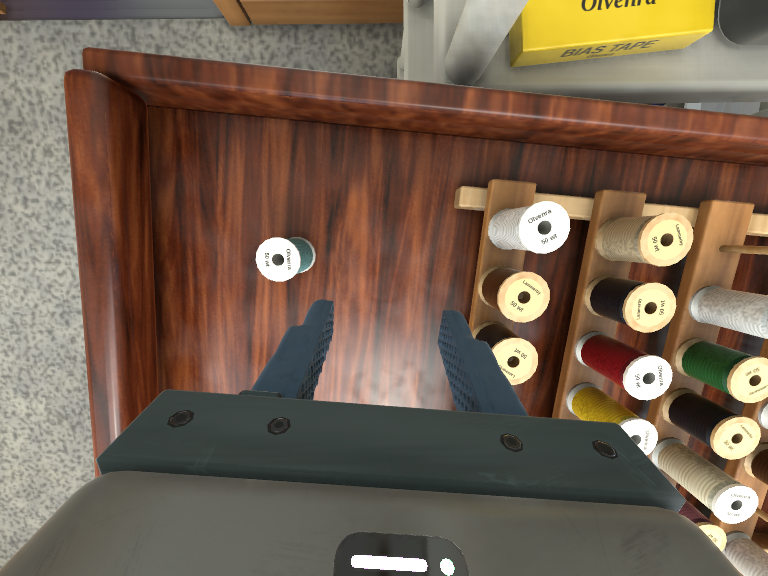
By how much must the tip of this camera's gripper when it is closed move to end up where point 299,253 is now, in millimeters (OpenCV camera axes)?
(-57, -40, 39)

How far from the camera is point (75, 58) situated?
81.0 cm

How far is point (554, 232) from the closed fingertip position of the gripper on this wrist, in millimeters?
106

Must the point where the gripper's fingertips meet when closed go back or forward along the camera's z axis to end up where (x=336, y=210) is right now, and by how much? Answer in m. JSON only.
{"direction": "forward", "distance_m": 0.082}

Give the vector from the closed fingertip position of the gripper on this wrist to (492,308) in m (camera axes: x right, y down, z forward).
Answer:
(0.080, -0.002, 0.069)

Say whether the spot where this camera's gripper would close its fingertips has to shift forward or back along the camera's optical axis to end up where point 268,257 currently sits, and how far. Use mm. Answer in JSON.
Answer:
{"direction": "forward", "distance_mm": 38}

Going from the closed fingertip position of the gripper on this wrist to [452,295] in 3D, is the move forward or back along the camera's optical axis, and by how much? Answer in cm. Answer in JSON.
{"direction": "forward", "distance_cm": 9.5}

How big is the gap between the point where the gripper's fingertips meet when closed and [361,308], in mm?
98

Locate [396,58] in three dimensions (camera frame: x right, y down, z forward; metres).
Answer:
(0.033, -0.611, 0.821)

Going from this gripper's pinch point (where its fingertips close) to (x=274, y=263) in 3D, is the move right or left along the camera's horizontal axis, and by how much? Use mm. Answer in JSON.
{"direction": "left", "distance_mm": 74}

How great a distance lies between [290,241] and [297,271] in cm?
2.0

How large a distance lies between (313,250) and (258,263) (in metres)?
0.055

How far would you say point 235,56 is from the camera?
2.672 ft

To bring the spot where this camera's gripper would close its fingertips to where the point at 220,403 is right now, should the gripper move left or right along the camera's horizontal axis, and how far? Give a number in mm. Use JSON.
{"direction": "left", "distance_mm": 39}

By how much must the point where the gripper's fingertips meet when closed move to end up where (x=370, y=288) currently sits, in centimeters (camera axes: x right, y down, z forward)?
(-1.3, -1.7, 9.3)

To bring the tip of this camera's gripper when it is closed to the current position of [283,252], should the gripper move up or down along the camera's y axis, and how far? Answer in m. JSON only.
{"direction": "up", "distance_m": 0.041}

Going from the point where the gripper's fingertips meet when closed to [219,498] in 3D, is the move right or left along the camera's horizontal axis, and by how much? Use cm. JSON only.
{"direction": "left", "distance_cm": 2.8}

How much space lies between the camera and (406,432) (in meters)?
0.067

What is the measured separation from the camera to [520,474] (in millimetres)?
60
